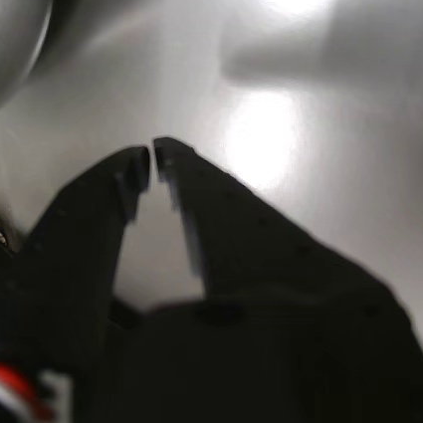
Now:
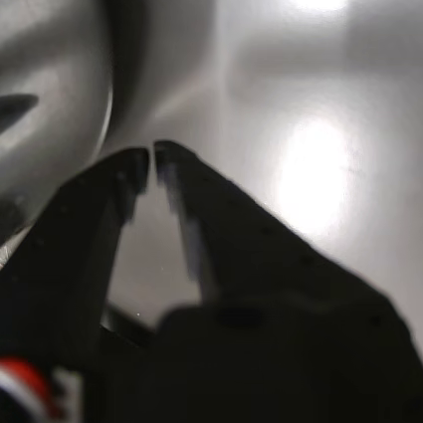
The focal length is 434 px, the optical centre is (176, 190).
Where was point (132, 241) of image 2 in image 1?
[64, 170]
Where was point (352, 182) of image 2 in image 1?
[304, 100]
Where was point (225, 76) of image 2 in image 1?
out of view
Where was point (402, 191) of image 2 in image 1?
[360, 113]
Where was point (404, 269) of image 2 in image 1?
[359, 204]
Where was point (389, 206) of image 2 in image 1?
[345, 130]
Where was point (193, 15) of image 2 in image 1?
out of view
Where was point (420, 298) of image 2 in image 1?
[376, 240]
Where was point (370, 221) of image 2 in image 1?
[323, 146]
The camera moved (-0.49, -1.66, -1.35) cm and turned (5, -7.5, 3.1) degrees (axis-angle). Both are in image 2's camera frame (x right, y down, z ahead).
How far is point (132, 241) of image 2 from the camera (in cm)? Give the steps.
Same point in image 1: (64, 170)
Lens distortion: small
With the camera's turn undone = (64, 170) rotated by (-5, 7.5, -3.1) degrees = (123, 212)
Disparity in y = 212 - 241 = -29 px
Pixels from centre = 212 - 190 = 22 px
Depth = (focal length * move down - pixels from centre * move ahead) / disparity = (434 * (-1.66) - 22 * (-1.35)) / (-29) = (-720.44 - (-29.7)) / (-29) = -690.74 / (-29) = 23.8 cm
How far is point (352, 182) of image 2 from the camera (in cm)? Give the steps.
Same point in image 1: (304, 100)
Lens distortion: too large to triangulate
Estimated depth ~ 13.5 cm
